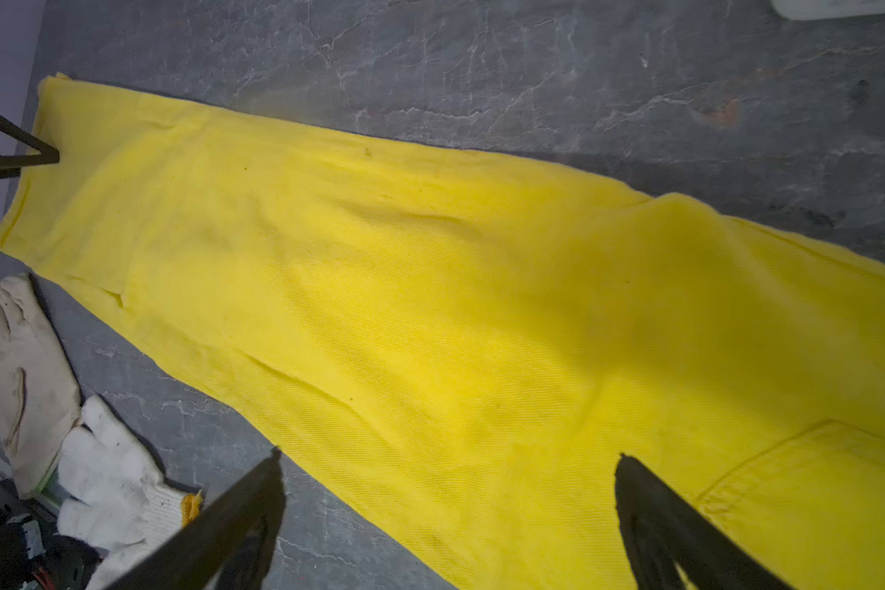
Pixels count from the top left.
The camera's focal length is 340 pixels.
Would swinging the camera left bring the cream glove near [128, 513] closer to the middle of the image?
Yes

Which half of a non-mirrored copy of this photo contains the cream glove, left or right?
Left

